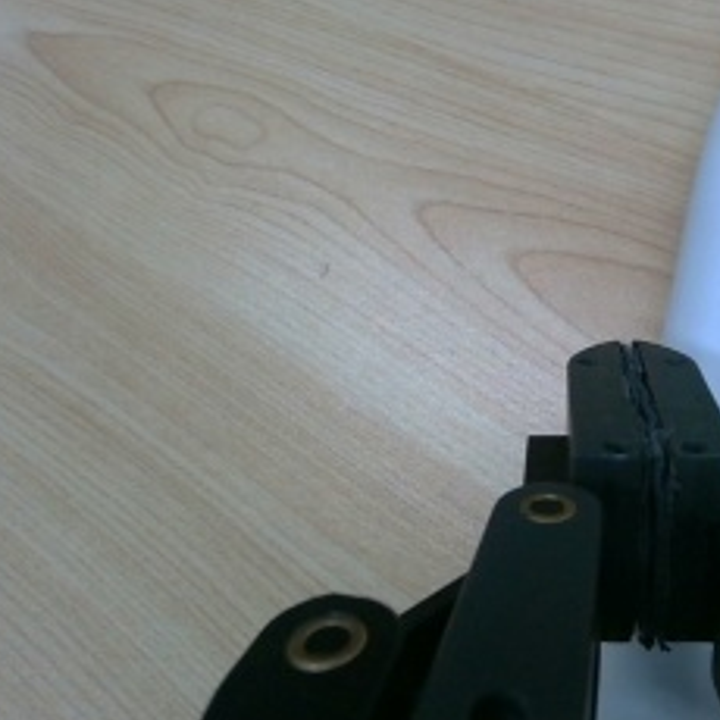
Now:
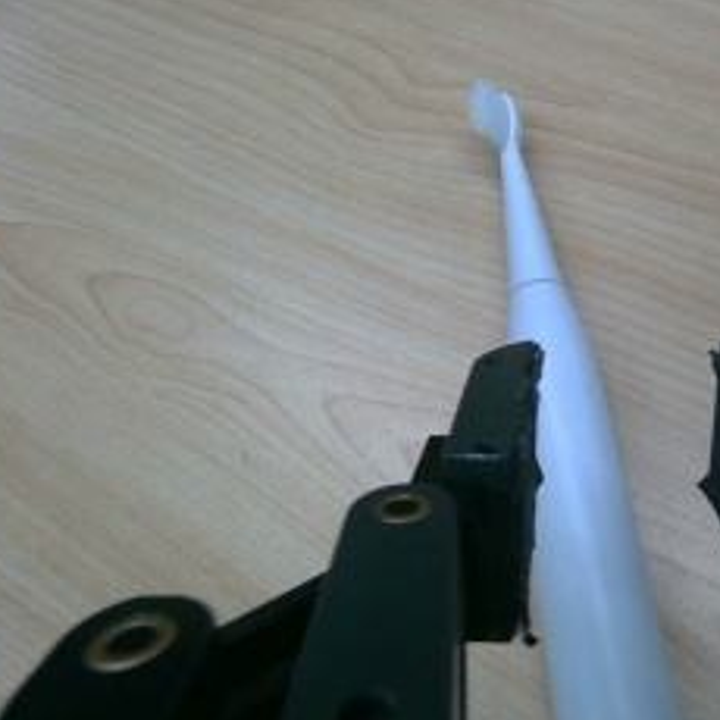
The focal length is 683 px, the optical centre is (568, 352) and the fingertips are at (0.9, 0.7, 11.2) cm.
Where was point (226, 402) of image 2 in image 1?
[305, 211]
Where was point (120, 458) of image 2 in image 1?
[189, 269]
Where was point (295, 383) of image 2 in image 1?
[382, 190]
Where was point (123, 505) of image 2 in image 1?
[194, 318]
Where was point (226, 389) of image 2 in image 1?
[304, 198]
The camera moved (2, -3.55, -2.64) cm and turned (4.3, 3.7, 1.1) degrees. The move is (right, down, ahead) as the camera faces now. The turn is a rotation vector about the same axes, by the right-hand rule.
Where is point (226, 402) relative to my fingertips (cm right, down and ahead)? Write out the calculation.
In image 1: (305, 211)
Lens distortion: small
Without the rotation = (305, 211) rotated by (-4.3, -3.7, -1.1) degrees = (254, 266)
Shift in y = 266 − 402 = -136 px
Pixels from centre = 266 − 352 = -86 px
Depth = (focal length × move down − pixels from centre × move ahead) / shift = (683 × (-3.55) − (-86) × (-2.64)) / (-136) = (-2424.65 − 227.04) / (-136) = -2651.69 / (-136) = 19.5 cm
Right of the camera = (x − centre x) × depth / focal length = (226 − 568) × 19.5 / 683 = -9.8 cm
Down from the camera = (y − centre y) × depth / focal length = (402 − 352) × 19.5 / 683 = 1.4 cm
Offset = (right, down, depth) − fingertips = (-9.8, 1.4, 19.5) − (0.9, 0.7, 11.2) = (-10.7, 0.7, 8.3) cm
Would closing now pinch that exact spot? no
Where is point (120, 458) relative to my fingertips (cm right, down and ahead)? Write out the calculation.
In image 1: (189, 269)
Lens distortion: small
Without the rotation = (189, 269) rotated by (-4.3, -3.7, -1.1) degrees = (131, 326)
Shift in y = 326 − 458 = -132 px
Pixels from centre = 326 − 352 = -26 px
Depth = (focal length × move down − pixels from centre × move ahead) / shift = (683 × (-3.55) − (-26) × (-2.64)) / (-132) = (-2424.65 − 68.64) / (-132) = -2493.29 / (-132) = 18.9 cm
Right of the camera = (x − centre x) × depth / focal length = (120 − 568) × 18.9 / 683 = -12.4 cm
Down from the camera = (y − centre y) × depth / focal length = (458 − 352) × 18.9 / 683 = 2.9 cm
Offset = (right, down, depth) − fingertips = (-12.4, 2.9, 18.9) − (0.9, 0.7, 11.2) = (-13.3, 2.2, 7.7) cm
Would closing now pinch that exact spot? no
